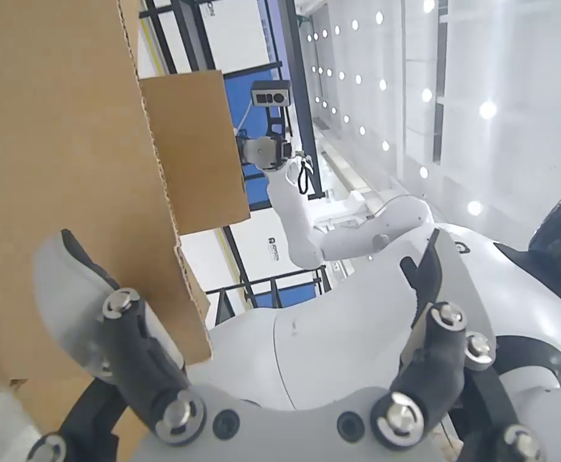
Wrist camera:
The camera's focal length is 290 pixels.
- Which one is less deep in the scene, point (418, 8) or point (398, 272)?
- point (398, 272)
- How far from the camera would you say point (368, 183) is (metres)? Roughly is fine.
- 5.9 metres
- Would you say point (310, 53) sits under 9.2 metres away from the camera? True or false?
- true
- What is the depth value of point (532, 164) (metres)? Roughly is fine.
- 3.1 metres
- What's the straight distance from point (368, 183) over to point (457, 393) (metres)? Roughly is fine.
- 6.2 metres
